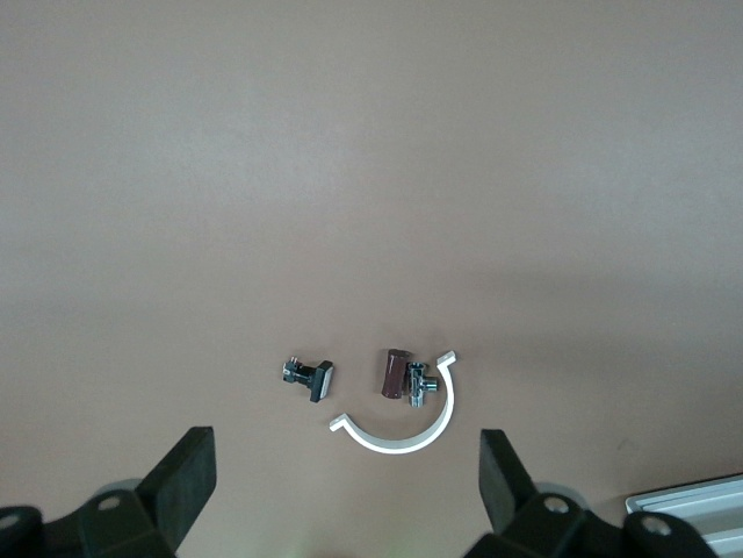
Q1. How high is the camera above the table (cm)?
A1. ~59.2 centimeters

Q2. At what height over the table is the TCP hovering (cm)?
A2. ~44.1 centimeters

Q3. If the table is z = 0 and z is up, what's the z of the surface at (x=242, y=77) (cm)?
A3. ~0.0 centimeters

